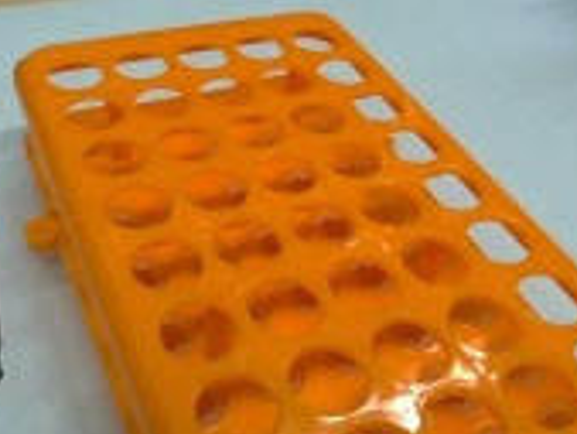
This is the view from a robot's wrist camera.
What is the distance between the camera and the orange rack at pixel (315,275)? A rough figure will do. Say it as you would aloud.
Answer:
Nineteen centimetres
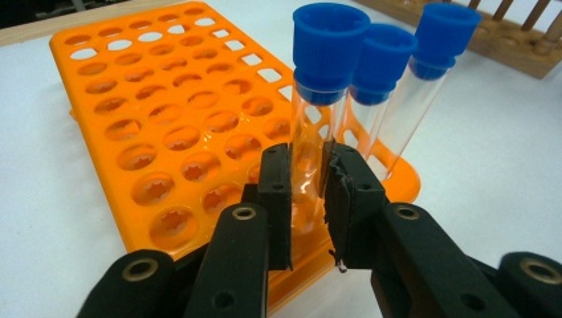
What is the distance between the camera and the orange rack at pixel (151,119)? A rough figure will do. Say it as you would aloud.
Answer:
Sixteen centimetres
